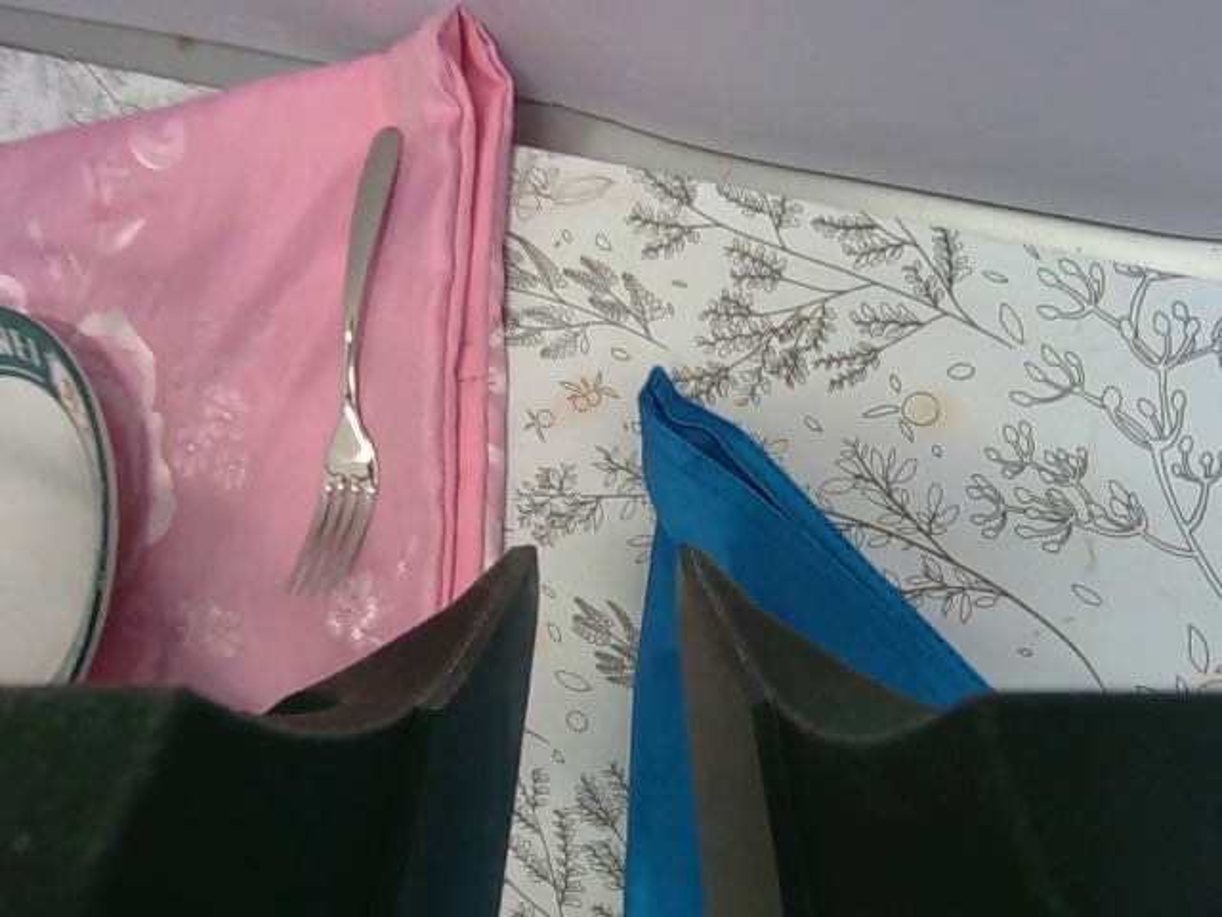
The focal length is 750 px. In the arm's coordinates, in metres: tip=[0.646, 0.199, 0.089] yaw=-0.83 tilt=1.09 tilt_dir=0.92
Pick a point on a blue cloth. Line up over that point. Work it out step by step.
Blue cloth: at (722, 497)
Spot straight below the gripper: (686, 576)
Gap right in the image ≈ 0.013 m
Gap up in the image ≈ 0.021 m
Image right, in the arm's axes = (cos(yaw), sin(yaw)) = (cos(-0.83), sin(-0.83)) = (0.675, -0.738)
Image up, in the arm's axes = (-sin(yaw), cos(yaw)) = (0.738, 0.675)
Move = gap right × image right + gap up × image up = 0.013 × (0.675, -0.738) + 0.021 × (0.738, 0.675) = (0.024, 0.005) m
Target = tip + move = (0.646, 0.199) + (0.024, 0.005) = (0.670, 0.204) m
Length of the move = √(0.024² + 0.005²) = 0.025 m
Lined up already (within 0.02 m)? 0.025 ≥ 0.02, so no
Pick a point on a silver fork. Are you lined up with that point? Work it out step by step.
Silver fork: at (350, 469)
Spot straight below the gripper: (686, 576)
Gap right in the image ≈ -0.113 m
Gap up in the image ≈ 0.037 m
Image right, in the arm's axes = (cos(yaw), sin(yaw)) = (cos(-0.83), sin(-0.83)) = (0.675, -0.738)
Image up, in the arm's axes = (-sin(yaw), cos(yaw)) = (0.738, 0.675)
Move = gap right × image right + gap up × image up = -0.113 × (0.675, -0.738) + 0.037 × (0.738, 0.675) = (-0.049, 0.108) m
Target = tip + move = (0.646, 0.199) + (-0.049, 0.108) = (0.597, 0.307) m
Length of the move = √((-0.049)² + 0.108²) = 0.119 m
Lined up (within 0.02 m)? 0.119 ≥ 0.02, so no
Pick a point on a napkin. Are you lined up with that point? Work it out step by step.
Napkin: at (176, 237)
Spot straight below the gripper: (686, 576)
Gap right in the image ≈ -0.198 m
Gap up in the image ≈ 0.133 m
Image right, in the arm's axes = (cos(yaw), sin(yaw)) = (cos(-0.83), sin(-0.83)) = (0.675, -0.738)
Image up, in the arm's axes = (-sin(yaw), cos(yaw)) = (0.738, 0.675)
Move = gap right × image right + gap up × image up = -0.198 × (0.675, -0.738) + 0.133 × (0.738, 0.675) = (-0.035, 0.236) m
Target = tip + move = (0.646, 0.199) + (-0.035, 0.236) = (0.611, 0.435) m
Length of the move = √((-0.035)² + 0.236²) = 0.239 m
Lined up (within 0.02 m)? 0.239 ≥ 0.02, so no
